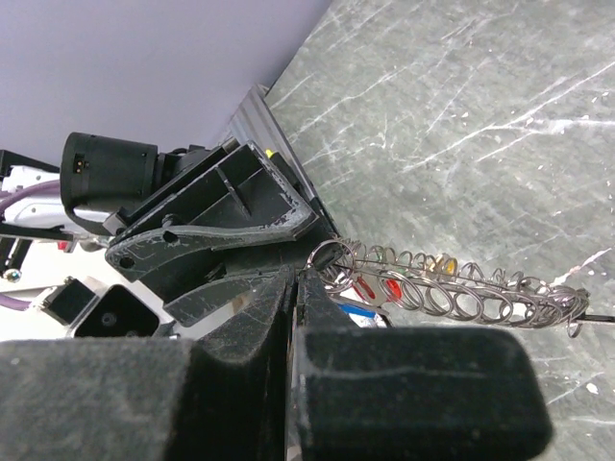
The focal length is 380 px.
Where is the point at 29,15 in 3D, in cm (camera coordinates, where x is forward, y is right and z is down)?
(46.6, -35.5, -26.4)

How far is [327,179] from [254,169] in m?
0.35

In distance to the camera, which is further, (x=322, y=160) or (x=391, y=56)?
(x=322, y=160)

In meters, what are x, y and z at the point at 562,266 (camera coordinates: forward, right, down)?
(0.338, 0.224, 0.035)

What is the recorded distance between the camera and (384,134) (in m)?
0.49

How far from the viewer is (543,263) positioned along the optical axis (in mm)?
349

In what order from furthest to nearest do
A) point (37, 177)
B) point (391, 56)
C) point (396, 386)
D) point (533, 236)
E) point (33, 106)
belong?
point (33, 106) → point (391, 56) → point (37, 177) → point (533, 236) → point (396, 386)

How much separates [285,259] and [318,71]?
464 millimetres

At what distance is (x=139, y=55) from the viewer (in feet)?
1.84

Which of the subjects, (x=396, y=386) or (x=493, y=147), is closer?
(x=396, y=386)

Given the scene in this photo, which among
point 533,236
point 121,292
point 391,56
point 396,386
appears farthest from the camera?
point 391,56

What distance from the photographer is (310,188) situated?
56.5 centimetres

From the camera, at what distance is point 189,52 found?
58.9 centimetres

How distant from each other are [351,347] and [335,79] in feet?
1.86

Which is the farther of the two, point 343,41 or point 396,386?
point 343,41

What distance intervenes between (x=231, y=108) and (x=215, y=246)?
0.58 metres

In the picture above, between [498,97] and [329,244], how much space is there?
1.033ft

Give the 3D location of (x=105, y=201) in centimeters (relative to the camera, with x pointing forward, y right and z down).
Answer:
(26.3, -14.7, -1.9)

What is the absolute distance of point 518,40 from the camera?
38.7 centimetres

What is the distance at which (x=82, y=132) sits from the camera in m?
0.62

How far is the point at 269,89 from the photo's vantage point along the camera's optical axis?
26.86 inches

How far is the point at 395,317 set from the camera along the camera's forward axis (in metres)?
0.45

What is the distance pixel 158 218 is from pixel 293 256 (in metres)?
0.07
